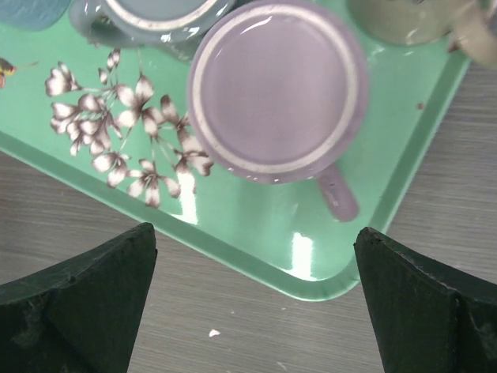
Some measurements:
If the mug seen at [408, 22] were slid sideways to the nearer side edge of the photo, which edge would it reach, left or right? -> Right
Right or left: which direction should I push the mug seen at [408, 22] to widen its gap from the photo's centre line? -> Right
